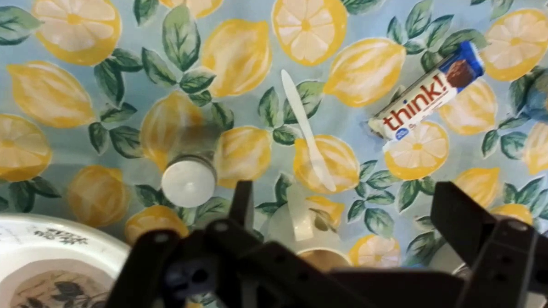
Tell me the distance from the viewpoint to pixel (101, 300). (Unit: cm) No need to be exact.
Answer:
43 cm from the camera.
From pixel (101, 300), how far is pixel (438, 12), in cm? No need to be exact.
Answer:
It's about 52 cm.
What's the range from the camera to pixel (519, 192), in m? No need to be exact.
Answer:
Somewhere near 0.43 m.
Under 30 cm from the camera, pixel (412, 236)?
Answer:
No.
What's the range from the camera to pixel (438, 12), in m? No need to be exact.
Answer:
Roughly 0.35 m from the viewpoint.
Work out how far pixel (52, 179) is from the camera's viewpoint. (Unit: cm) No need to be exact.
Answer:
Roughly 38 cm from the viewpoint.
